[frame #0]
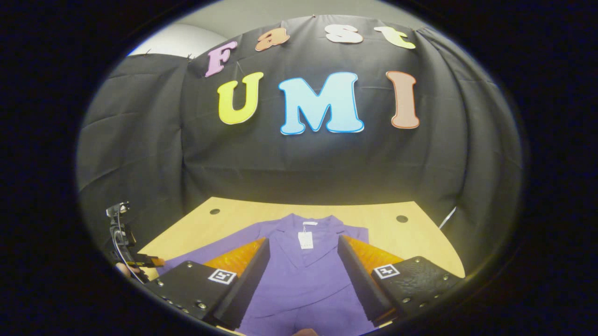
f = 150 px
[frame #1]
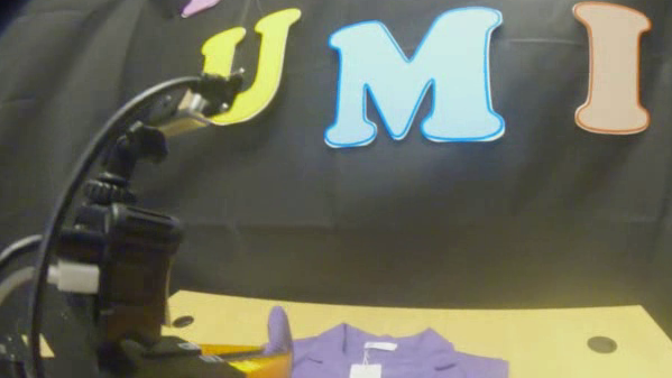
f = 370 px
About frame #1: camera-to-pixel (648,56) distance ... 0.442 m
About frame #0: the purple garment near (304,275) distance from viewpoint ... 0.284 m
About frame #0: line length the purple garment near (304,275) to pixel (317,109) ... 0.657 m
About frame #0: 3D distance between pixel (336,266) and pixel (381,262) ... 0.318 m
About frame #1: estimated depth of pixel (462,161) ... 0.624 m
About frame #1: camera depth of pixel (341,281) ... 0.755 m
